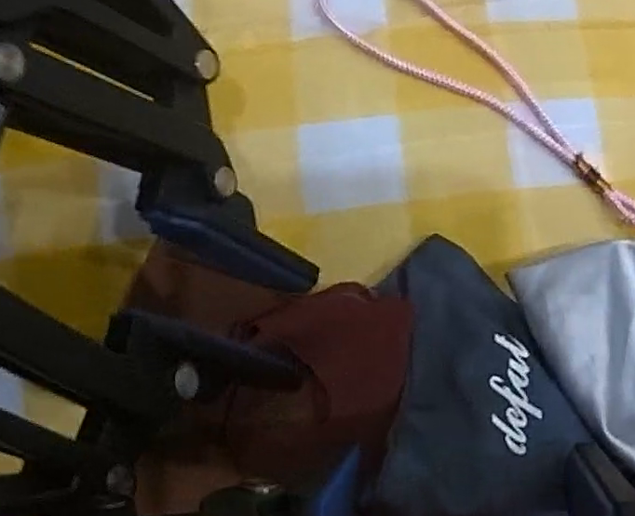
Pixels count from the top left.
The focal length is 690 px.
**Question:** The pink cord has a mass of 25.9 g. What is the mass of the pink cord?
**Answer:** 25.9 g

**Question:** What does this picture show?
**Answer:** A black robot gripper reaches over dark red, navy and silvery-grey fabric items on a yellow and white checked cloth, with a pink cord lying nearby.

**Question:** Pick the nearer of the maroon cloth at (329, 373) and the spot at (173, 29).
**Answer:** Comparing the maroon cloth at (329, 373) with the spot at (173, 29), the nearer to the camera is the spot at (173, 29).

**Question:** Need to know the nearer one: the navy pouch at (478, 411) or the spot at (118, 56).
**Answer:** Comparing how far the navy pouch at (478, 411) and the spot at (118, 56) are from the camera, the nearer is the spot at (118, 56).

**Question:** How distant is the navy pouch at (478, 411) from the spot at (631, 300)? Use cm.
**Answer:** The distance of the spot at (631, 300) from the navy pouch at (478, 411) is about 5.1 cm.

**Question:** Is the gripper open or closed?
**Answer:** The gripper is open.

